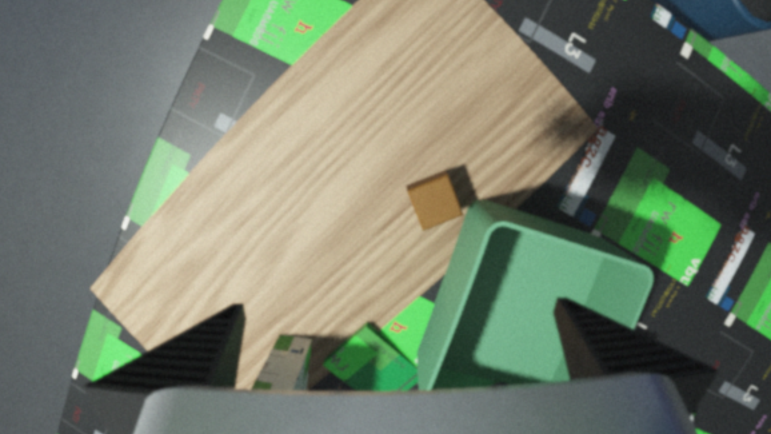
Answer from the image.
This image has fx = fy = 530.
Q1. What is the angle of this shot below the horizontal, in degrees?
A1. 79

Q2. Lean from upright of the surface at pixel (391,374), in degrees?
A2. 80

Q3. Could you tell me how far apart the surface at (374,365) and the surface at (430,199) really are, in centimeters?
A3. 17

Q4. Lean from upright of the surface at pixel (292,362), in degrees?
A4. 0

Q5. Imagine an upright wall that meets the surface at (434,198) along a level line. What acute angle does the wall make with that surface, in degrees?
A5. 90

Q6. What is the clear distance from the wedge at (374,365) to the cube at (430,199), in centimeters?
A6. 10

